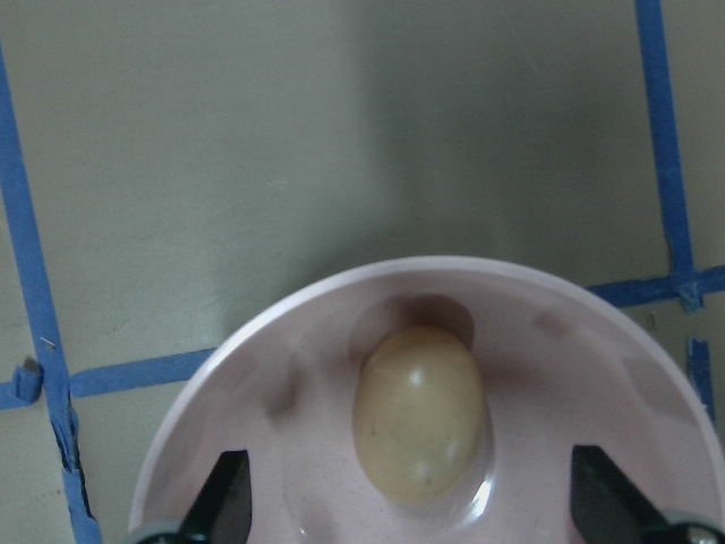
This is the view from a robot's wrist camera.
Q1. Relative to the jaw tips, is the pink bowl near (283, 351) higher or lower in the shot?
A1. The pink bowl near (283, 351) is higher in the shot.

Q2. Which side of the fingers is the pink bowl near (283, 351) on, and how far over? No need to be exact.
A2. 4 cm to the left, roughly.

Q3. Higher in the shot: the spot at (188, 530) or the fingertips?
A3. The fingertips are higher in the shot.

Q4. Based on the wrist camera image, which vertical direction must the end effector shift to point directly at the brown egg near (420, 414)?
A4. In the picture, up.

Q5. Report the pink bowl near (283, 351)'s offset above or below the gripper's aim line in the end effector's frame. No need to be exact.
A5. Jog 3 cm up.

